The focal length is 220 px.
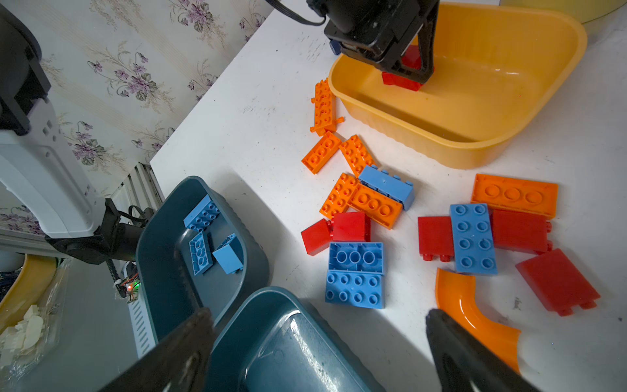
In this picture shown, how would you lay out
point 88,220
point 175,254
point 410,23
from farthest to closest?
point 175,254 > point 88,220 > point 410,23

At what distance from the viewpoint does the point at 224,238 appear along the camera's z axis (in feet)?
1.243

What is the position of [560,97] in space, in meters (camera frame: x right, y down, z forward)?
(0.267, -0.099, 0.241)

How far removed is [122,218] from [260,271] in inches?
18.71

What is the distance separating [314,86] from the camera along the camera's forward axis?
42.8 cm

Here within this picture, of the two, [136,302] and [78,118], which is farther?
[78,118]

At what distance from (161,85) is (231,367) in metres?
0.672

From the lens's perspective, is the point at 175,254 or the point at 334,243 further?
the point at 175,254

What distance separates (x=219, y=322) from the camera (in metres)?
0.247

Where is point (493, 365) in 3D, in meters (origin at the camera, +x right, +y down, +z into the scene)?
(0.049, 0.045, 0.061)

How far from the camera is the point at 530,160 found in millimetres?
231

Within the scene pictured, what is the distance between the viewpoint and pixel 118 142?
60.3cm

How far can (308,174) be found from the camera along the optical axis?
354 millimetres

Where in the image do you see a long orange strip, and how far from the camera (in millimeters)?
[323, 108], 368 millimeters

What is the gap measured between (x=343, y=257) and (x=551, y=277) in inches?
7.26

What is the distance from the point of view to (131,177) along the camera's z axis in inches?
25.00

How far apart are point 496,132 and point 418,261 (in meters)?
0.165

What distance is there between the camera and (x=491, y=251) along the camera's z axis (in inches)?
7.94
